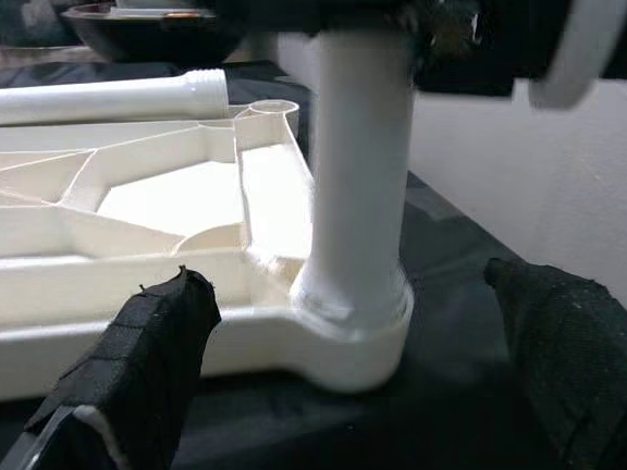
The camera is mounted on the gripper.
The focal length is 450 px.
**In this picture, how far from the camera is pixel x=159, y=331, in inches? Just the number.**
3.0

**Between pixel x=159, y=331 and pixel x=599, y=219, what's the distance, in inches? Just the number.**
11.8

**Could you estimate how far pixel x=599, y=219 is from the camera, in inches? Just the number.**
11.2

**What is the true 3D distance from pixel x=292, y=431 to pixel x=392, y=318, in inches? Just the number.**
2.5

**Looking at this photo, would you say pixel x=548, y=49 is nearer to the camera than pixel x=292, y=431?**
yes

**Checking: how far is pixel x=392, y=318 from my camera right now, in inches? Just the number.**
7.5

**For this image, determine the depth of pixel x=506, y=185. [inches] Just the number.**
13.6

